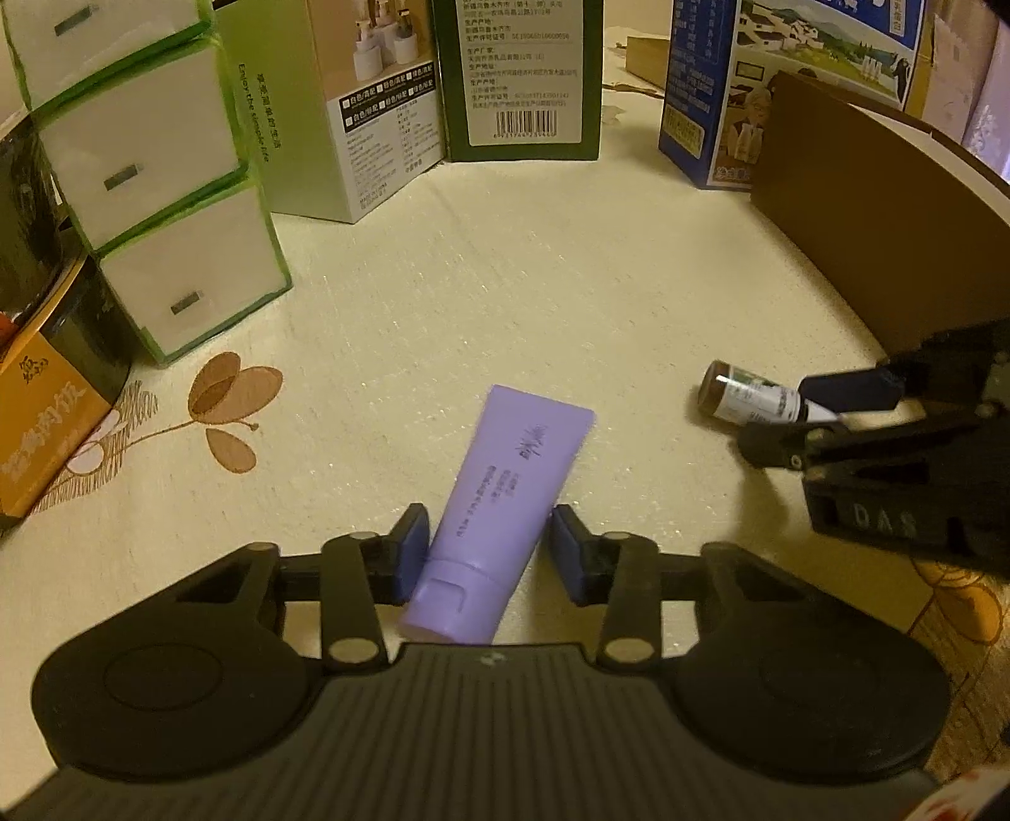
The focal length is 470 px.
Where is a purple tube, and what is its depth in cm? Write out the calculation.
Pixel: (505, 493)
Opposite edges: (446, 503), (538, 541)
Size in the image = √((538 − 446)² + (541 − 503)²) = 100 px
True size ≈ 3.1 cm
Distance = focal length × true size / size in the image = 470 × 3.1 / 100 = 14.6 cm
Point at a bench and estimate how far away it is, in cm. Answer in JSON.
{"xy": [569, 304], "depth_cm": 23.8}
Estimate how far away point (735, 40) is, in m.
0.222
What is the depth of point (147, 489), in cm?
17.7
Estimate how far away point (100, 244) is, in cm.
16.1
